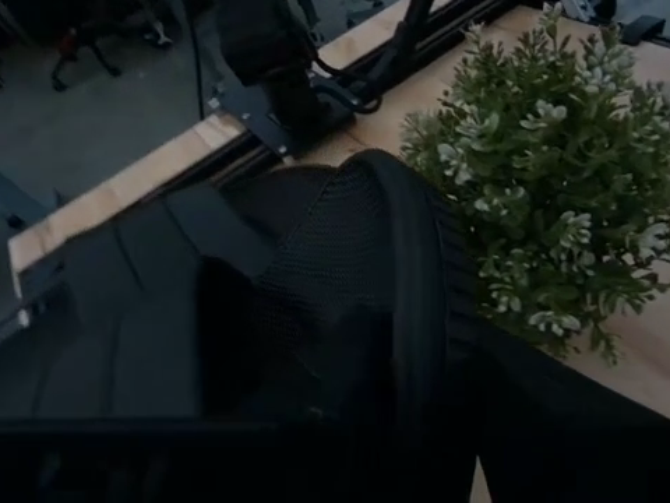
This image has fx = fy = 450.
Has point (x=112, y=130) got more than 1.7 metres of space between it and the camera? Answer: yes
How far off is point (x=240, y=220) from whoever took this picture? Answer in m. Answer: 0.222
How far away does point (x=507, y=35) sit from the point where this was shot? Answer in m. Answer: 0.586
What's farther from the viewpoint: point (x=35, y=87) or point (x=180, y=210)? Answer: point (x=35, y=87)
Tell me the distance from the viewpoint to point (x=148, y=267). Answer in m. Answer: 0.211
